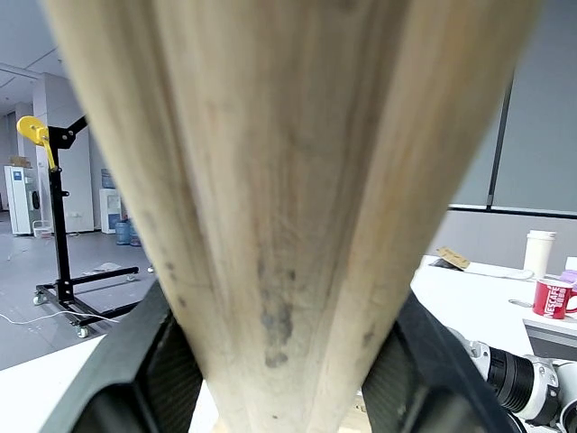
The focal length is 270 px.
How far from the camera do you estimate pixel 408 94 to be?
35 mm

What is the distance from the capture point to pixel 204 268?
0.167ft

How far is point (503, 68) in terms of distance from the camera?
34mm

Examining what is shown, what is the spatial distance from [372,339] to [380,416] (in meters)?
0.020

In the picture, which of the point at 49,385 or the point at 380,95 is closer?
the point at 380,95

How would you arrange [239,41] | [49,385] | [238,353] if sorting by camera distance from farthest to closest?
1. [49,385]
2. [238,353]
3. [239,41]

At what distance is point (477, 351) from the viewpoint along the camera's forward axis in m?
0.330

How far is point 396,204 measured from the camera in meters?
0.043

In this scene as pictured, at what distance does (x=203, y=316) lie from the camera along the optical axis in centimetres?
5.8

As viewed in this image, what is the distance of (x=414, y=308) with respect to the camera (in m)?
0.064

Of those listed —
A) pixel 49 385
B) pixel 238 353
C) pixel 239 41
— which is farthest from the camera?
pixel 49 385

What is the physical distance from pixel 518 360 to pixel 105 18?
454 mm

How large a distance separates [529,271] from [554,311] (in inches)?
16.19

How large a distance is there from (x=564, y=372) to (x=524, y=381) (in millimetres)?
56

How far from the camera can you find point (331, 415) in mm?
79

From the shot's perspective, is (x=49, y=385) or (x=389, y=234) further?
(x=49, y=385)

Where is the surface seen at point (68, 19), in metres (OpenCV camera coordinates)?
(-0.026, -0.026, 0.032)

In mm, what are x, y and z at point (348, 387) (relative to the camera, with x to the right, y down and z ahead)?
(15, 39, 70)

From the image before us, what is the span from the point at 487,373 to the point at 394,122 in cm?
39.4

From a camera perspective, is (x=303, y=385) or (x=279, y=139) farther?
(x=303, y=385)

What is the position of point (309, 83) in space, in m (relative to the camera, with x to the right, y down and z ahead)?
(0.003, -0.019, 0.034)

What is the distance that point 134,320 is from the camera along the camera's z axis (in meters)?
0.061
